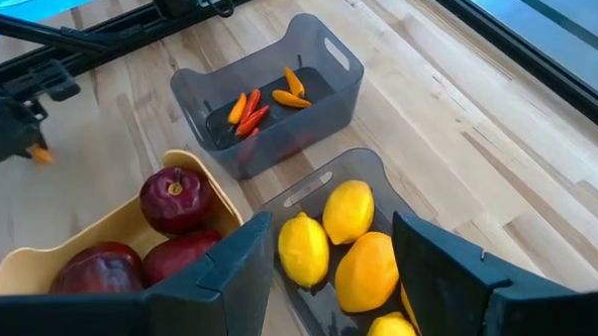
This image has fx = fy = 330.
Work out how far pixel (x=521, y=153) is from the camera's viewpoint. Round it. It's 0.38m away.
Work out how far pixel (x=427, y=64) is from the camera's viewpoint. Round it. It's 0.46m away.
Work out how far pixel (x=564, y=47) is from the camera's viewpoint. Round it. It's 1.59m away.
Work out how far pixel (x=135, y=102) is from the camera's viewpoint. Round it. It's 0.49m away.
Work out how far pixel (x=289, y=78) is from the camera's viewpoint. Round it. It's 0.45m away.
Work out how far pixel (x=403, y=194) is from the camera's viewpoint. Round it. It's 0.37m away.
